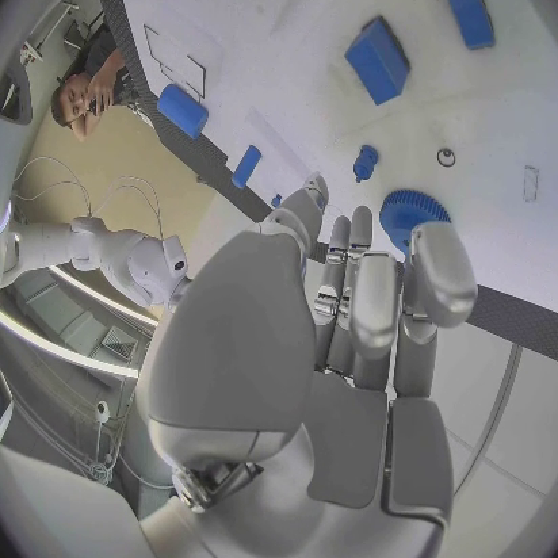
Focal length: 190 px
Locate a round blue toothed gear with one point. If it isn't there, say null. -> 411,216
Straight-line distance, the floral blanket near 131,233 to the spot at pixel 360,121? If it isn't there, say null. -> null
